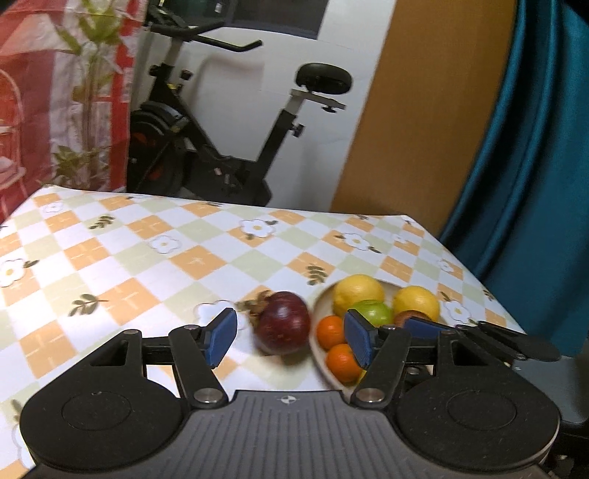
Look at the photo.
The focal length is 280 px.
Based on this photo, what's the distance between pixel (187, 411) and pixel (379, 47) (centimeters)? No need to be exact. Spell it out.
One hundred thirty-five centimetres.
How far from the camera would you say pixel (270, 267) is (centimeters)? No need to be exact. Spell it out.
Thirty-seven centimetres.
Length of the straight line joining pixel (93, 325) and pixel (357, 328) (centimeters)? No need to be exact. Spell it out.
Twenty-five centimetres.
